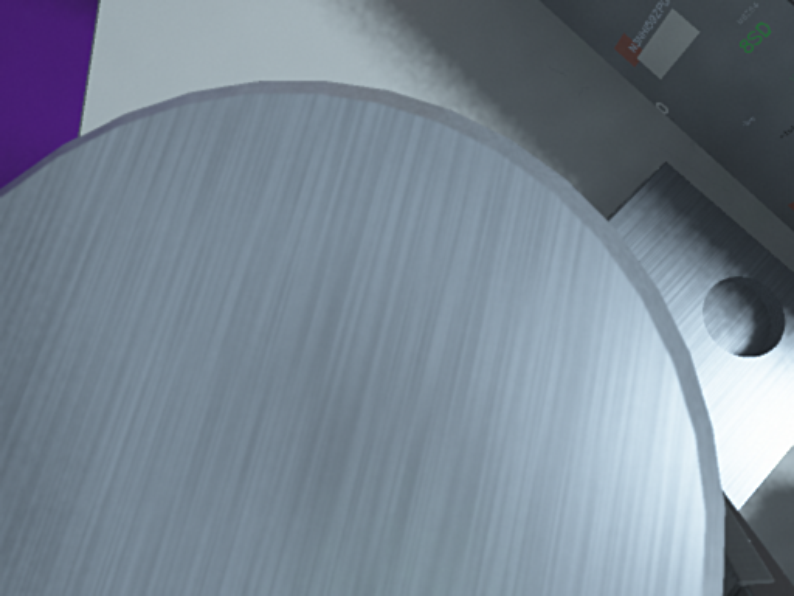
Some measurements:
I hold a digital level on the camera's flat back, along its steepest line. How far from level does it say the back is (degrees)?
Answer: approx. 12 degrees
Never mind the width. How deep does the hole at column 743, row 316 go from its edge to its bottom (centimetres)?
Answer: approx. 0.6 cm
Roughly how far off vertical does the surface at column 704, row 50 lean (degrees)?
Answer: approx. 0 degrees
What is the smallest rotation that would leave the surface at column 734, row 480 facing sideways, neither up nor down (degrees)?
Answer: approx. 90 degrees
